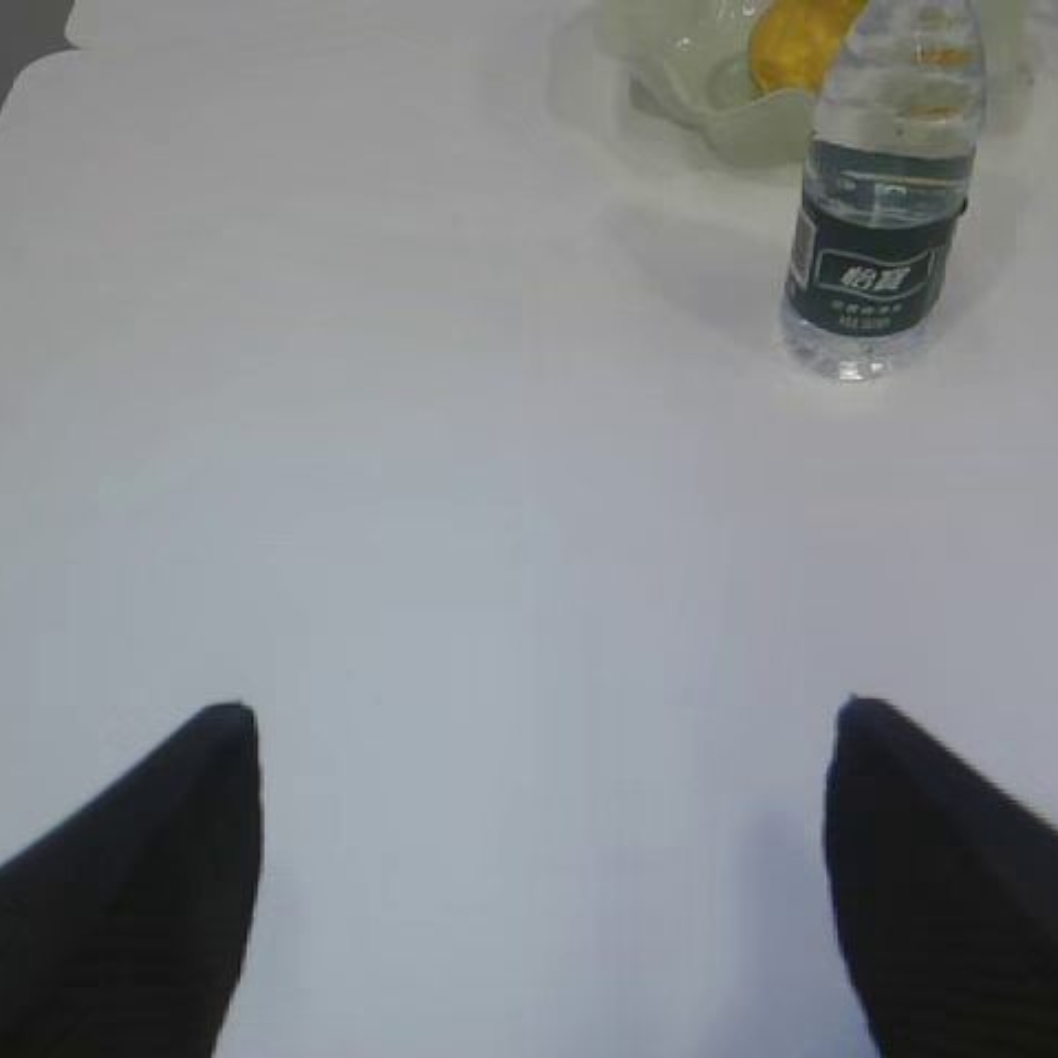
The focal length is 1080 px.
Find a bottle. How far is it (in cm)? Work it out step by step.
Pixel: (898, 131)
Endpoints: (804, 172), (967, 202)
Apparent size = sqrt((967 - 804)**2 + (202 - 172)**2) = 166 px
True size ~ 5.6 cm
Depth = focal length * true size / apparent size = 1080 * 5.6 / 166 = 36.4 cm
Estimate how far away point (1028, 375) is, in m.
0.434
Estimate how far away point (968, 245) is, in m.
0.483
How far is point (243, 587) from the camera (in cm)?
39.7
